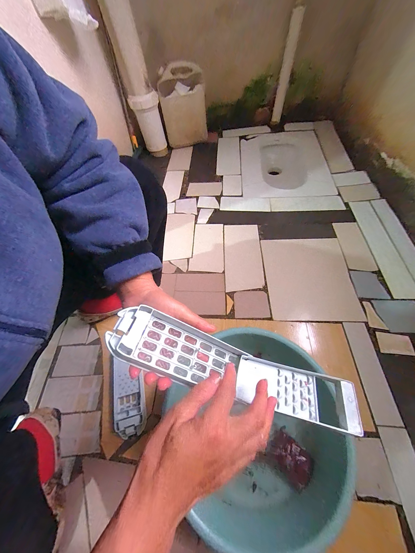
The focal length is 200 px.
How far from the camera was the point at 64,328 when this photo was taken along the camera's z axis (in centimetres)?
57.4

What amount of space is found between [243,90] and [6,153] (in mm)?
1279

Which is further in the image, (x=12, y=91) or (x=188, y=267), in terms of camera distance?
(x=188, y=267)

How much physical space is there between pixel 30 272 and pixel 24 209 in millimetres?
56

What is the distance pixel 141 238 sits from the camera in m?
0.288

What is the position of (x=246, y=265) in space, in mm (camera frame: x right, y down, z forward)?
(136, -39, 688)

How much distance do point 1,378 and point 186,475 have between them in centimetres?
17.5

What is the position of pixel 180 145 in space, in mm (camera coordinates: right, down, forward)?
(-151, -747, 1126)

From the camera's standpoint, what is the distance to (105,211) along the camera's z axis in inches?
9.92

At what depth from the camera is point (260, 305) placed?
606 mm

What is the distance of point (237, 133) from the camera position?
114.7 centimetres

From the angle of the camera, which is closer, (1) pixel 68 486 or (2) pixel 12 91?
(2) pixel 12 91

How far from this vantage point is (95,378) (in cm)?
50.9

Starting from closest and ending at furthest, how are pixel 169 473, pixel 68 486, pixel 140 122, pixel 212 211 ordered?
pixel 169 473
pixel 68 486
pixel 212 211
pixel 140 122

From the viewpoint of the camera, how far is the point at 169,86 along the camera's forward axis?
3.050ft

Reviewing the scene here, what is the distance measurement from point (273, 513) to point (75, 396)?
478 mm

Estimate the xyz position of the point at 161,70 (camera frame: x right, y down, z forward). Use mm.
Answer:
(-203, -915, 877)

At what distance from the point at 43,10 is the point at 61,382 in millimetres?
988

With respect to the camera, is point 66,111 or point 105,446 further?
point 105,446

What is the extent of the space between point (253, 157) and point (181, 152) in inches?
16.80

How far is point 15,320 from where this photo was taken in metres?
0.171

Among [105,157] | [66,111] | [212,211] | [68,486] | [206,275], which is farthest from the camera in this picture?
[212,211]

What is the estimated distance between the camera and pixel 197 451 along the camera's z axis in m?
0.166
